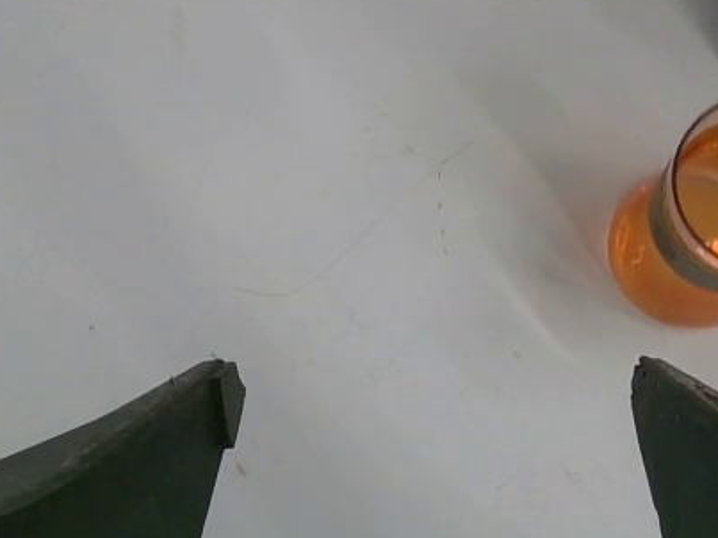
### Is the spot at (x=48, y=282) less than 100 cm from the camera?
yes

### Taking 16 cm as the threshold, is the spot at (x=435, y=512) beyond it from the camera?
yes

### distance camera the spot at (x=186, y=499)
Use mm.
Maybe 129 mm.

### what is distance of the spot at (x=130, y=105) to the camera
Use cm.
Looks like 46.1 cm.

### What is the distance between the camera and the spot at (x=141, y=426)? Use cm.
It's about 11.1 cm away.

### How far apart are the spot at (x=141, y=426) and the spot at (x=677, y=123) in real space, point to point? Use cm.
Roughly 36.1 cm.

